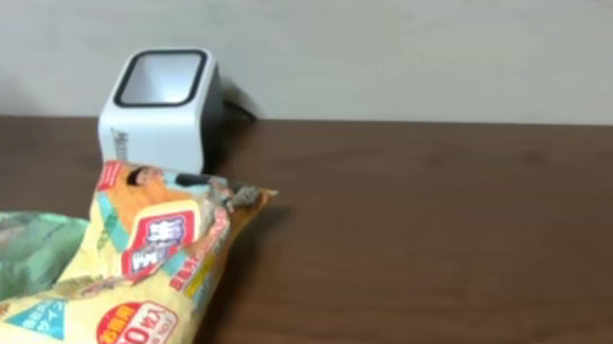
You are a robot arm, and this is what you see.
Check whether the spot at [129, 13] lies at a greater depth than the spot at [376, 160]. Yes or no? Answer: yes
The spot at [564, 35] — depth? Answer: 21.6 inches
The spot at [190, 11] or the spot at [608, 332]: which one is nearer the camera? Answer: the spot at [608, 332]
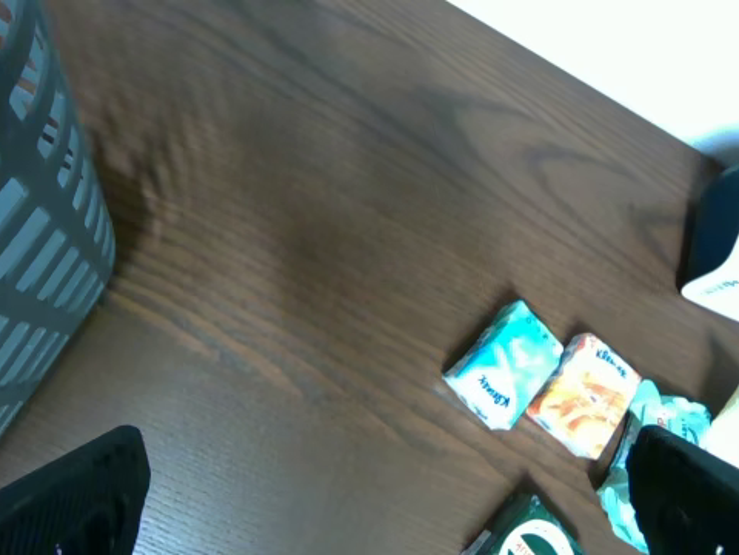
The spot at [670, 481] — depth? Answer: 3.0 inches
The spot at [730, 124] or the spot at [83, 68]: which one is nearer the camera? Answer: the spot at [83, 68]
